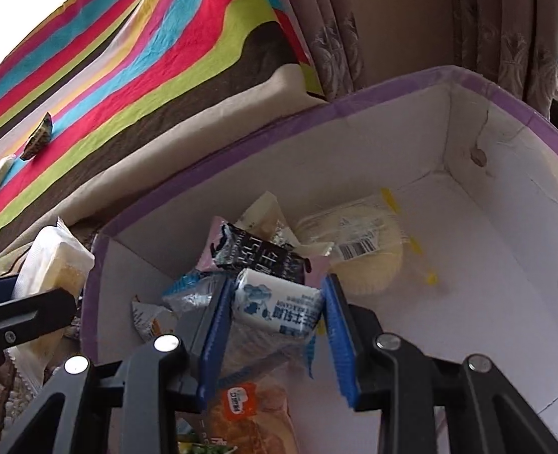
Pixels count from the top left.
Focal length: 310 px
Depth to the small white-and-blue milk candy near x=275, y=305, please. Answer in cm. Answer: 11.1 centimetres
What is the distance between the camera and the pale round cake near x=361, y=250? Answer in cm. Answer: 20.8 centimetres
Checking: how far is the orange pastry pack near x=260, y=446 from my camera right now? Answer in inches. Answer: 6.3 inches
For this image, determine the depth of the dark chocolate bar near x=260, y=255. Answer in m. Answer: 0.187 metres
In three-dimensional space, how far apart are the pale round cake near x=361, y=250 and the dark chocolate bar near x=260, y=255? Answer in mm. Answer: 71 millimetres
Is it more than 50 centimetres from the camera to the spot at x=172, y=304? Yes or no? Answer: no
